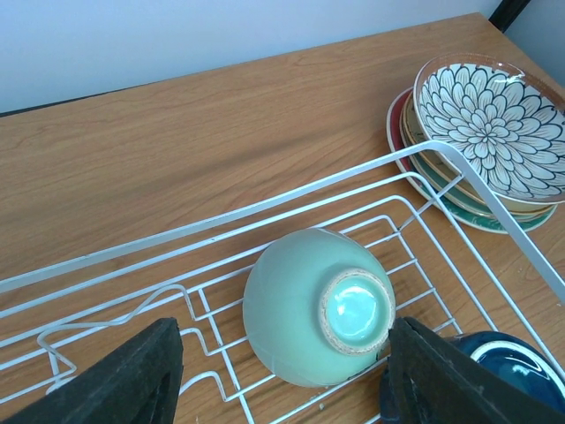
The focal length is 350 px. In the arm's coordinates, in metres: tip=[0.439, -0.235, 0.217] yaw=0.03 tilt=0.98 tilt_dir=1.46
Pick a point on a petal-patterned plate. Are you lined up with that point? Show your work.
Petal-patterned plate: at (487, 108)
Going straight down, the gripper lands at: (235, 388)
Error right in the picture ≈ 0.279 m
Error up in the picture ≈ 0.300 m
Picture right, in the arm's axes = (cos(yaw), sin(yaw)) = (cos(0.03), sin(0.03)) = (1.000, 0.030)
Picture up, in the arm's axes = (-sin(yaw), cos(yaw)) = (-0.030, 1.000)
Move = error right × picture right + error up × picture up = 0.279 × (1.000, 0.030) + 0.300 × (-0.030, 1.000) = (0.270, 0.308) m
New position = tip + move = (0.439, -0.235) + (0.270, 0.308) = (0.709, 0.073) m
Distance to move = √(0.270² + 0.308²) = 0.410 m
Lined up (within 0.02 m)? 0.410 ≥ 0.02, so no
